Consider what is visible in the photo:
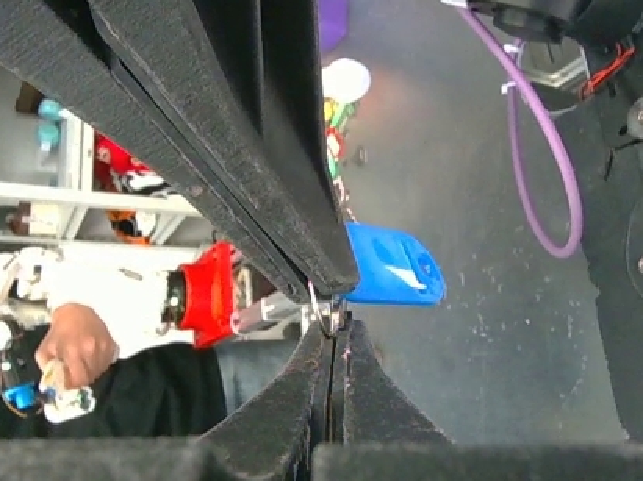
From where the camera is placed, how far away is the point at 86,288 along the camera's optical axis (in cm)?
95.3

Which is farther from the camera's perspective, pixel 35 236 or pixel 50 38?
pixel 35 236

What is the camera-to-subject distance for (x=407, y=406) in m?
0.090

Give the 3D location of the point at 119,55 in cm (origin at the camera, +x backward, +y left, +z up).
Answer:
(-10.4, 3.3, 3.1)

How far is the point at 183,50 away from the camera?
0.100m

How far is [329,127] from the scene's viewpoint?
815 millimetres

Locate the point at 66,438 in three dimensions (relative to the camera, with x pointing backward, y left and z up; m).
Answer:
(-1.041, 0.421, -0.328)

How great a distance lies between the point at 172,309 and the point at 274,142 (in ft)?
3.048

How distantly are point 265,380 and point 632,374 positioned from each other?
805 millimetres

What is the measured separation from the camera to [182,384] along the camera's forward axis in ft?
3.681

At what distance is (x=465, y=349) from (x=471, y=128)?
0.205 m

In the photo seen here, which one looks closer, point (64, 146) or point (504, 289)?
point (504, 289)

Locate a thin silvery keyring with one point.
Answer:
[326, 313]

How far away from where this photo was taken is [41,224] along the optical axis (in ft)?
6.966

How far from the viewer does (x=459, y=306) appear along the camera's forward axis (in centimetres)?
56.7

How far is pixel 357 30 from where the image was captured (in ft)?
2.498

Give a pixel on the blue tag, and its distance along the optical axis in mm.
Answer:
[393,264], 155 mm

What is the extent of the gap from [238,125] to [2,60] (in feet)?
0.127

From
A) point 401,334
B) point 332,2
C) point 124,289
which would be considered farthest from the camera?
point 124,289
